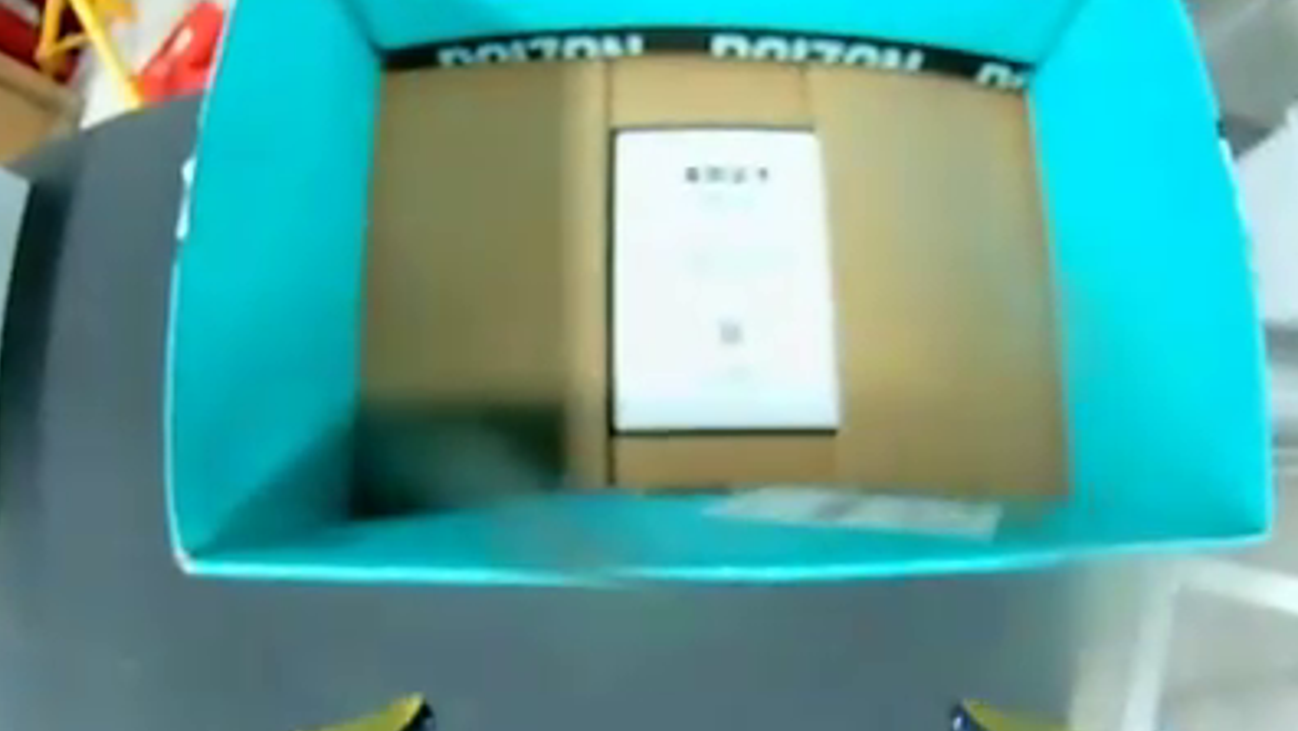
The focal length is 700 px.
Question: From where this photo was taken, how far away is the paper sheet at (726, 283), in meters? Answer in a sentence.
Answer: Measured from the camera, the paper sheet at (726, 283) is 0.347 m away.

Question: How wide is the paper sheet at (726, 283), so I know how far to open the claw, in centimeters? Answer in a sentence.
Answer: A grasp on the paper sheet at (726, 283) requires a jaw opening of about 11.3 cm.

